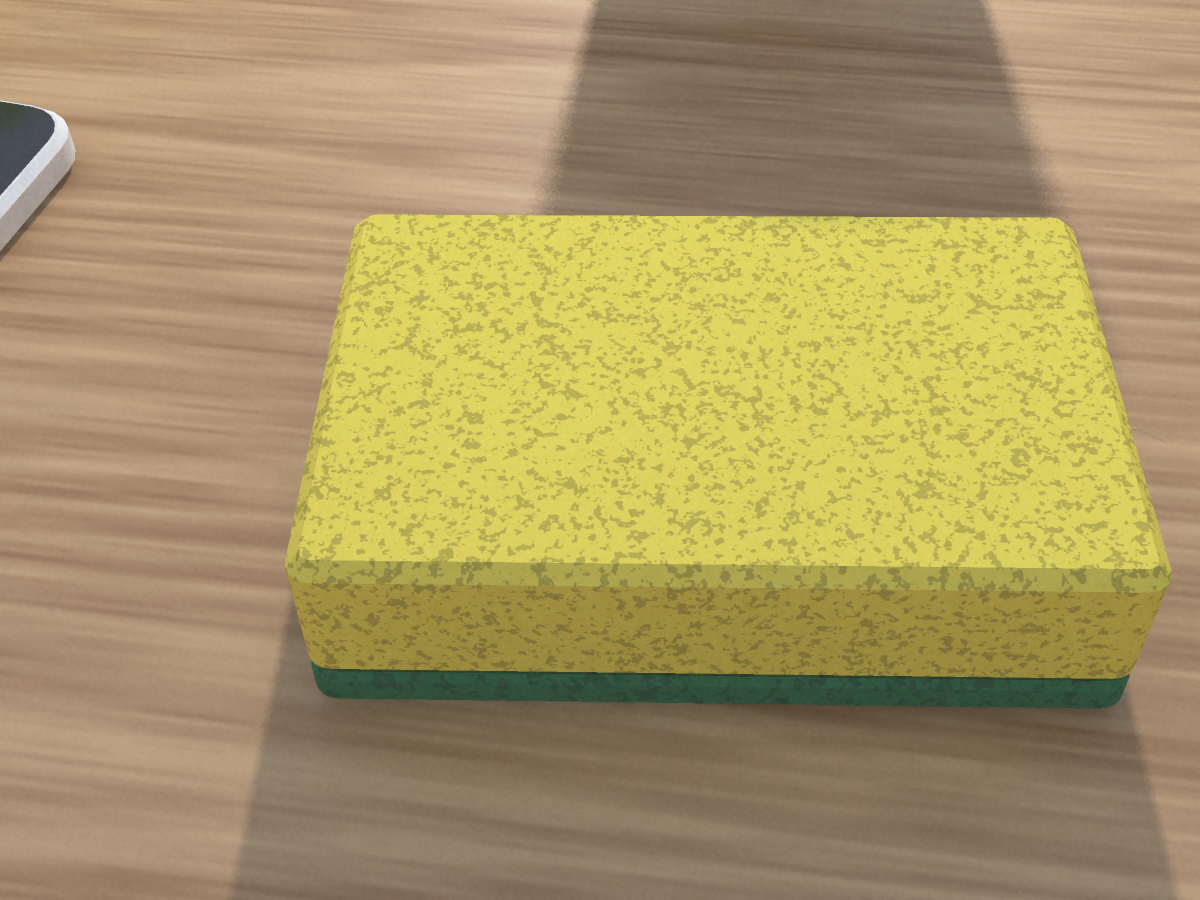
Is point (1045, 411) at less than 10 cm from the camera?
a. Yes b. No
b.

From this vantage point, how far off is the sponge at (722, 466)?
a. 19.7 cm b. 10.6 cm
a.

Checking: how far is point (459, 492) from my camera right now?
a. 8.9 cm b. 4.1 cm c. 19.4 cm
c.

